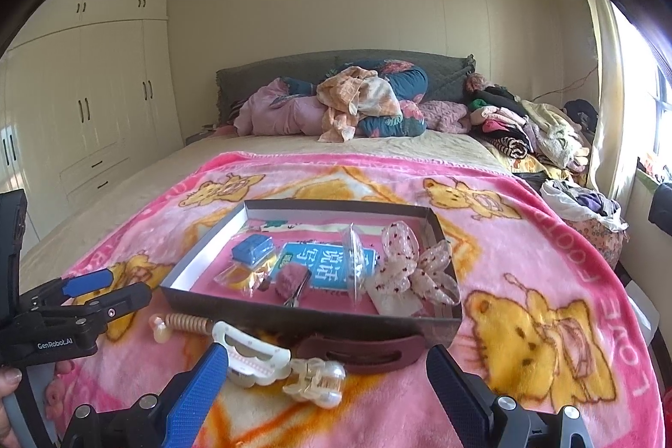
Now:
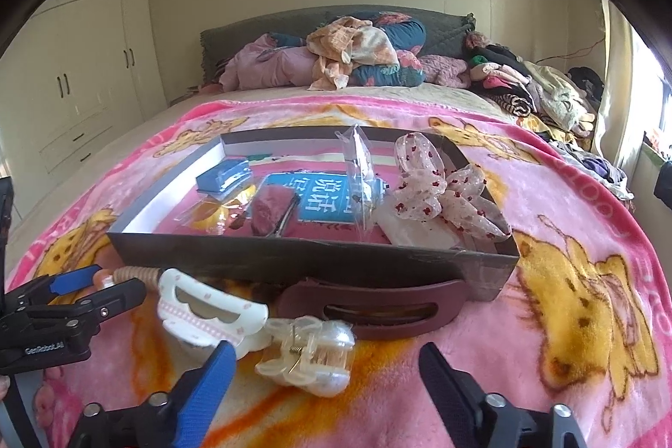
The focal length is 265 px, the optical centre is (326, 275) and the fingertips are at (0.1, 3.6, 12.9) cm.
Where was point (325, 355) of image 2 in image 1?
[326, 382]
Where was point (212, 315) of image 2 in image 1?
[252, 355]
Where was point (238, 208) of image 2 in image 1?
[264, 274]
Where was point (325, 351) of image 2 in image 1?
[326, 379]
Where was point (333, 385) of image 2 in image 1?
[331, 400]
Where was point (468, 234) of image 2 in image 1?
[428, 302]
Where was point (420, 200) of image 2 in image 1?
[392, 282]
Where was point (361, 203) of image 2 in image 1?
[354, 281]
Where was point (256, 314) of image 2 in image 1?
[283, 356]
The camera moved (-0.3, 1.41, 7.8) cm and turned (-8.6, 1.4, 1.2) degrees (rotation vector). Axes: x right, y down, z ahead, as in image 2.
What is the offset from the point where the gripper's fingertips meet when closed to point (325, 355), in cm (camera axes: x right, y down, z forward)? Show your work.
In image 1: (326, 382)
Lens distortion: too large to triangulate
Depth ~ 11.6 cm
Right of the camera = (x - centre x) * depth / focal length = (325 - 326) * 11.6 / 265 = 0.0 cm
Down from the camera = (y - centre y) * depth / focal length = (355 - 275) * 11.6 / 265 = 3.5 cm
Offset = (right, down, depth) - fingertips = (0.0, 3.5, 11.6) - (0.1, 3.6, 12.9) = (-0.1, -0.1, -1.3) cm
If I closed now, would that point be between the fingertips? yes
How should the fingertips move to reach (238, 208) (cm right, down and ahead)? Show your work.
In image 1: (264, 274)
Lens distortion: too large to triangulate
Depth ~ 21.6 cm
Right of the camera ~ -7.7 cm
Down from the camera ~ -5.8 cm
Offset = (right, down, depth) - fingertips = (-7.7, -5.8, 21.6) - (0.1, 3.6, 12.9) = (-7.8, -9.4, 8.7) cm
If I closed now, would that point be between the fingertips? no
